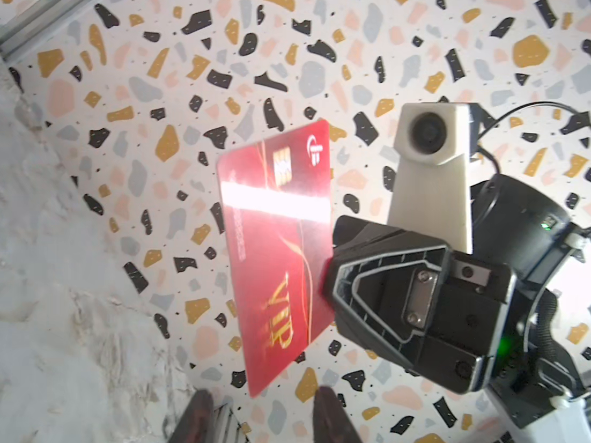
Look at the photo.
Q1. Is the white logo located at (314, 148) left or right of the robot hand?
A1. Right

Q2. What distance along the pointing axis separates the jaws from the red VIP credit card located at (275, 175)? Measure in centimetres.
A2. ~5 centimetres

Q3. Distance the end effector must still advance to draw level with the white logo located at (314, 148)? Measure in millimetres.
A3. ~68 millimetres

